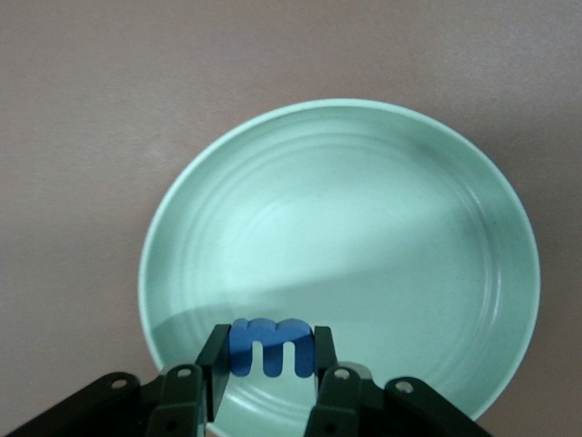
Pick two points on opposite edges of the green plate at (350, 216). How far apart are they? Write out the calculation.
Actual span ≈ 18.9 cm
Opposite edges: (155, 217), (539, 277)
Span in the image = √((539 - 155)² + (277 - 217)²) = 389 px
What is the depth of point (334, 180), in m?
0.19
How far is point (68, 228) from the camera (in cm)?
20.0
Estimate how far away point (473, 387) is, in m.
0.19
